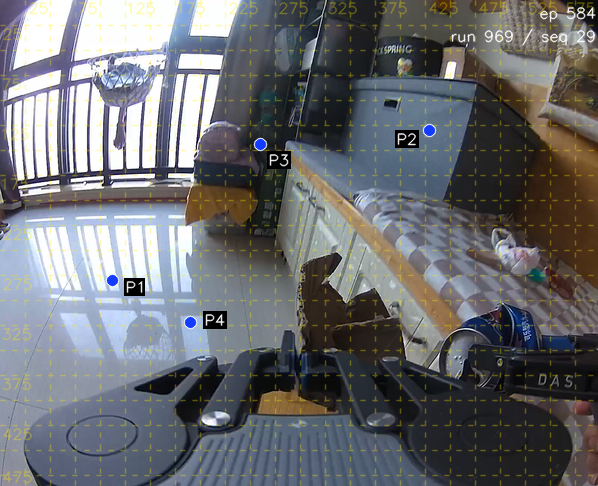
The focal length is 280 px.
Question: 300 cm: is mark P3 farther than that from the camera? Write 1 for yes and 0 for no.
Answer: 0

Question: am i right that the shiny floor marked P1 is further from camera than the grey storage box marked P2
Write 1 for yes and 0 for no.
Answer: 1

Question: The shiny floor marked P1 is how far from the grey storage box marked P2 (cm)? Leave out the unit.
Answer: 126.1

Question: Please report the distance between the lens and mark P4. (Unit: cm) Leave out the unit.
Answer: 90.3

